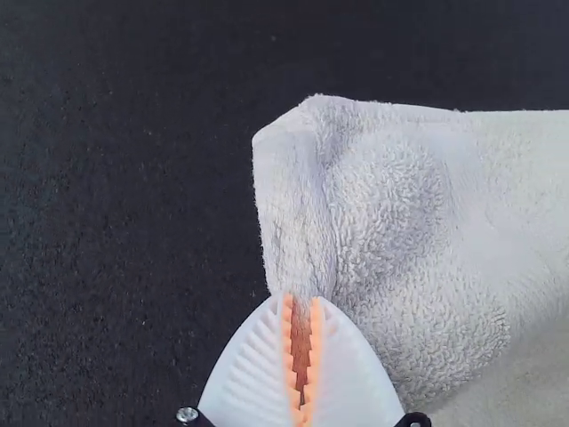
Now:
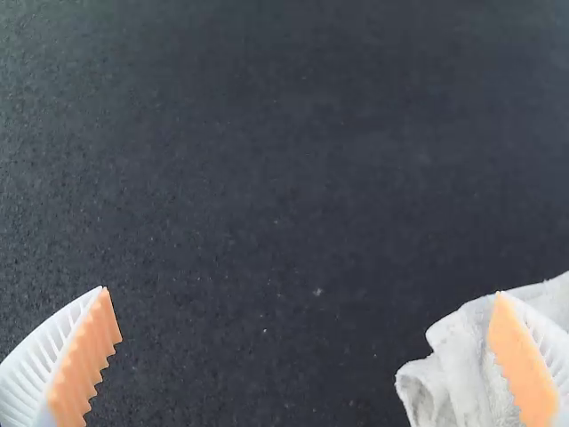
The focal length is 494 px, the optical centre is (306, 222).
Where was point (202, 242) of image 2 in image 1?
[153, 339]
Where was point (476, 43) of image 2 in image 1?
out of view
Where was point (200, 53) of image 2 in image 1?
[118, 15]
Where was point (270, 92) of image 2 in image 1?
[225, 67]
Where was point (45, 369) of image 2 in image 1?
on the gripper
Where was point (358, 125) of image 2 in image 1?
hidden
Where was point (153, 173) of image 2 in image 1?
[66, 228]
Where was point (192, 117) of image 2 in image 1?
[112, 125]
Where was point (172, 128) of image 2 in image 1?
[84, 147]
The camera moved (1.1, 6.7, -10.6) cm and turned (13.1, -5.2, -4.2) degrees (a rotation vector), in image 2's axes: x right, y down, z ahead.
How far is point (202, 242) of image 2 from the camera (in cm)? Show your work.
Match in image 1: (153, 339)
Lens distortion: too large to triangulate
Estimated depth ≈ 26.8 cm
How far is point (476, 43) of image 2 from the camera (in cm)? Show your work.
Match in image 1: out of view, so can't triangulate
Estimated depth ≈ 38.2 cm
